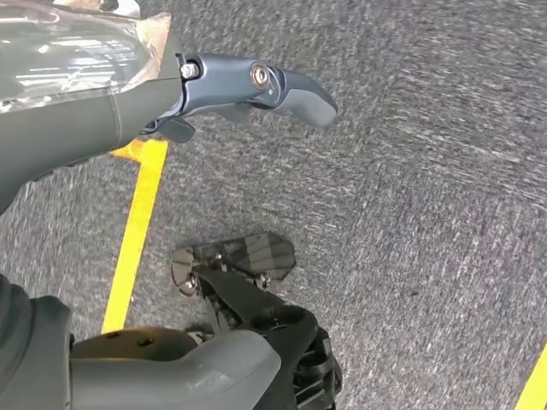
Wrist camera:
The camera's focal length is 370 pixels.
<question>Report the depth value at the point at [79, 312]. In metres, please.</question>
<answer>0.855m, roughly.</answer>
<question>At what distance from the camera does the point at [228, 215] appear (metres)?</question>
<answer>Estimated at 0.795m.</answer>
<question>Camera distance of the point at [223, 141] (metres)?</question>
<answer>Estimated at 0.772m.</answer>
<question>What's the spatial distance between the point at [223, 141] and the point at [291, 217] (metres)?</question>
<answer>My estimate is 0.215m.</answer>
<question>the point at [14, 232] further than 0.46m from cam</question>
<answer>yes</answer>
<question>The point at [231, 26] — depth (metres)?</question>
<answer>Roughly 0.735m from the viewpoint.</answer>
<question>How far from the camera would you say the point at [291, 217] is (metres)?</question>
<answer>0.789m from the camera.</answer>
